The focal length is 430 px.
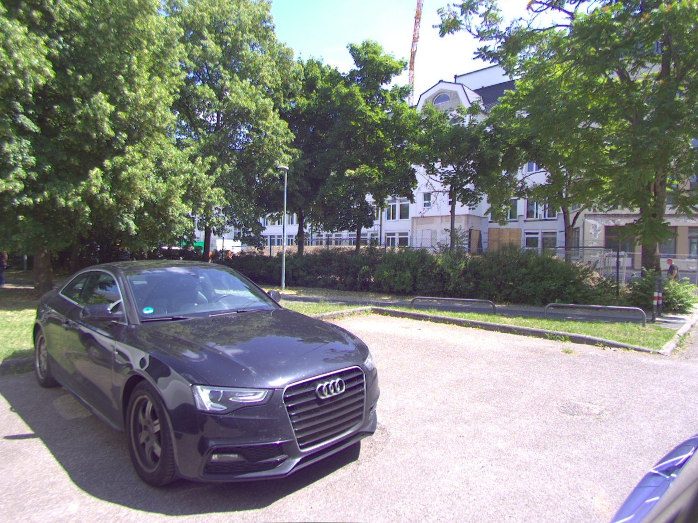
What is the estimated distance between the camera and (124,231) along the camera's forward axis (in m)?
11.6

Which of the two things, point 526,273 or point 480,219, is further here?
point 480,219

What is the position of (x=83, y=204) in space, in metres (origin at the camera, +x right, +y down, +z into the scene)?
(-6.27, -1.31, 9.78)

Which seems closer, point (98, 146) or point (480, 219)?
point (98, 146)

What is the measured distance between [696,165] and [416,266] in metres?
7.99

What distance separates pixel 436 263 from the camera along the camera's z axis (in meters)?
15.2

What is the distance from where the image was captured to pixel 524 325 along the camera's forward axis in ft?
27.6

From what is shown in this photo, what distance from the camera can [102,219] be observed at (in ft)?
33.4

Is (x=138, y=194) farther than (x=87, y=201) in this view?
Yes

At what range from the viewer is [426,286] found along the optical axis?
1653 centimetres

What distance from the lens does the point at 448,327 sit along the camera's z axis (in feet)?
28.7

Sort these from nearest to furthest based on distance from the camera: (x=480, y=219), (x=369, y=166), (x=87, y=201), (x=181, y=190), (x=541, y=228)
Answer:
(x=87, y=201)
(x=181, y=190)
(x=369, y=166)
(x=541, y=228)
(x=480, y=219)

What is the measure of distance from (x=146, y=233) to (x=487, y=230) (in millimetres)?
42436

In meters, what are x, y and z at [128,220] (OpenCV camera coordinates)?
(-5.64, -1.00, 10.64)

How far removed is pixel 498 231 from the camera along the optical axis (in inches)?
1911

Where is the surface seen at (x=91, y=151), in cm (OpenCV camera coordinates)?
(-605, -249, 971)

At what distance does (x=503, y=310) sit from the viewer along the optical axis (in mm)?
11957

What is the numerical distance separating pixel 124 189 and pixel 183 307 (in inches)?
256

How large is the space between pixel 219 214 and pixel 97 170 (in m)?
7.08

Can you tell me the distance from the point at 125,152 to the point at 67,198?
5.33 ft

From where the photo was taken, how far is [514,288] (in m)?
14.3

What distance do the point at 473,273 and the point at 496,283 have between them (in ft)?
2.55

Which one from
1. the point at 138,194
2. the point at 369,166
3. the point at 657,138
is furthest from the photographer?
the point at 369,166
